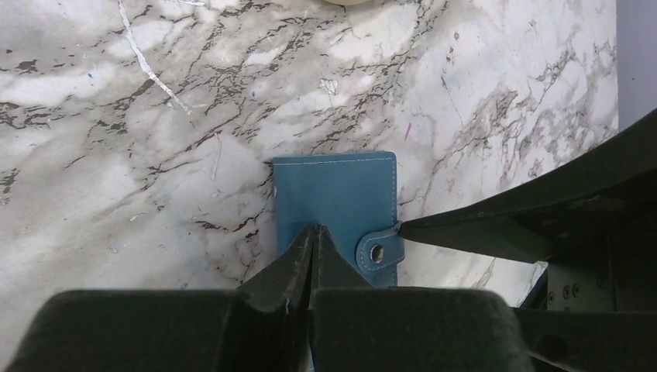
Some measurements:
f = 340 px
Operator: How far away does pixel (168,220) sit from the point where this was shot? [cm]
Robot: Approx. 13.2 cm
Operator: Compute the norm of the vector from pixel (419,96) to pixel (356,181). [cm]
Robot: Approx. 8.5 cm
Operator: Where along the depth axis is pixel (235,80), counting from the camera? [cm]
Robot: Approx. 14.3 cm
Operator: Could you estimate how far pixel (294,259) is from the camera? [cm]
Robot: Approx. 10.1 cm
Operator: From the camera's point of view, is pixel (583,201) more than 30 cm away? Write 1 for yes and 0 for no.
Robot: 0
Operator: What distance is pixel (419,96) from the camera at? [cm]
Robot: Approx. 21.6 cm
